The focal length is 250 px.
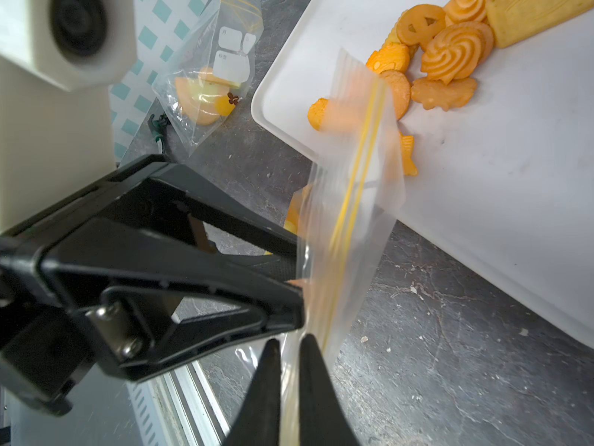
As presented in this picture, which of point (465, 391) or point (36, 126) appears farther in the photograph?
point (465, 391)

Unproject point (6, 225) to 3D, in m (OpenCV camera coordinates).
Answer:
(-0.098, 0.001, 0.080)

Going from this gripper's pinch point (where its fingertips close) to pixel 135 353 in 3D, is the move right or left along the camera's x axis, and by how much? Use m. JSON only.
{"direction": "left", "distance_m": 0.061}

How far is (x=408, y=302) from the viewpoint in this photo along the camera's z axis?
200 mm

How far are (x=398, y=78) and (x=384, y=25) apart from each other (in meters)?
0.087

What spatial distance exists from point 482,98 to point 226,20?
0.254 m

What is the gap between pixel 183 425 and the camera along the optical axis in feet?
0.930

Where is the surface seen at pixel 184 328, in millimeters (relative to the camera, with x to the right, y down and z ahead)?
(-48, 42, 105)

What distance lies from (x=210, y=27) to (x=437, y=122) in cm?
24.9

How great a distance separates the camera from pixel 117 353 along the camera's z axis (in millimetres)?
95

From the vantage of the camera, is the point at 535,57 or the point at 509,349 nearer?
the point at 509,349

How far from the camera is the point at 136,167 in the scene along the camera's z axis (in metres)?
0.120

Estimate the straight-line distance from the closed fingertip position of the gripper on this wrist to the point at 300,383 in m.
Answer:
0.021

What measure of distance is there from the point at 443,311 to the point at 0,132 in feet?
0.795

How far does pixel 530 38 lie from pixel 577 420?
23.7cm

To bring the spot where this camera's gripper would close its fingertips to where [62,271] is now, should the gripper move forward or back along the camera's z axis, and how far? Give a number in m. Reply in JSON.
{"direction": "back", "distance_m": 0.022}

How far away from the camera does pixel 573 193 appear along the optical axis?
165mm

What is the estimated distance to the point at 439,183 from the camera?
20.5cm

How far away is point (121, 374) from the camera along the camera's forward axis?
3.90 inches

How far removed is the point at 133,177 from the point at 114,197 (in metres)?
0.016

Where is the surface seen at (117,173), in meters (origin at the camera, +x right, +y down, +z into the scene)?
(-0.084, -0.022, 0.113)

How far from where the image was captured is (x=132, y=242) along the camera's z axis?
0.275 ft

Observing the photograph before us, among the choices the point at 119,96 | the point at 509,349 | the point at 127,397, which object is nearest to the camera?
the point at 509,349

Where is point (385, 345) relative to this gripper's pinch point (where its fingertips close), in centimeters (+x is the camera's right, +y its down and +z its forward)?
(7.3, 4.2, 10.5)

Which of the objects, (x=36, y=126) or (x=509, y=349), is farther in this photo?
(x=509, y=349)

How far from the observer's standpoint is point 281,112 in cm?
30.7

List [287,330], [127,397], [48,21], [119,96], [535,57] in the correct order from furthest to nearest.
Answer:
[119,96] → [127,397] → [535,57] → [287,330] → [48,21]
